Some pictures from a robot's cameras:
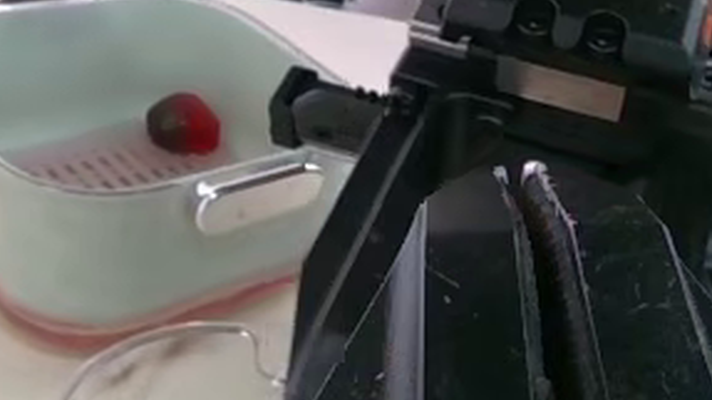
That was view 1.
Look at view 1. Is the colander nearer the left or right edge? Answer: left
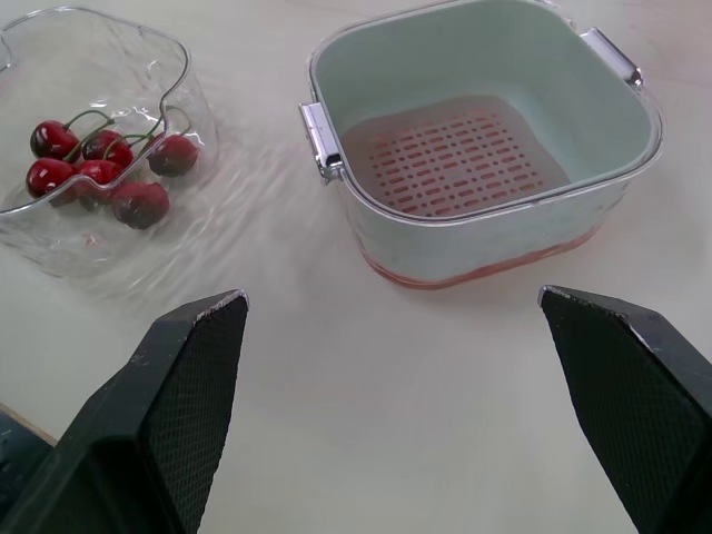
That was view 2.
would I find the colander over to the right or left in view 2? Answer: right
